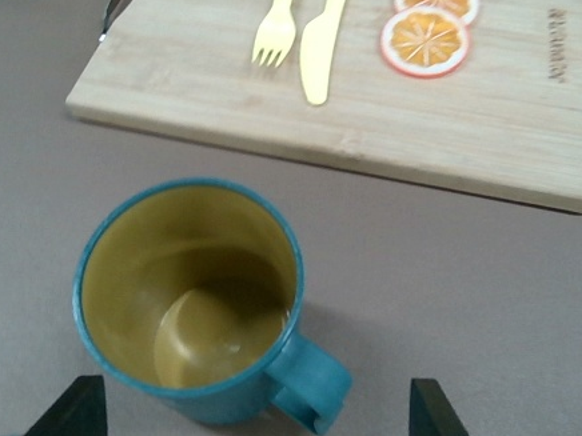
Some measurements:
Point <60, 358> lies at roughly 26.7 cm from the camera.
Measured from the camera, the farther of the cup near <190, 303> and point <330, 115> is point <330, 115>.
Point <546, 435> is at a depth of 24.1 cm.
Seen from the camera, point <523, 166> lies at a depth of 29.7 cm.
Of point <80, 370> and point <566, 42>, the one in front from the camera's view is point <80, 370>.
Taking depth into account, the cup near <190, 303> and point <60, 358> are 7.2 cm apart.
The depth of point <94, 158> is 32.9 cm.
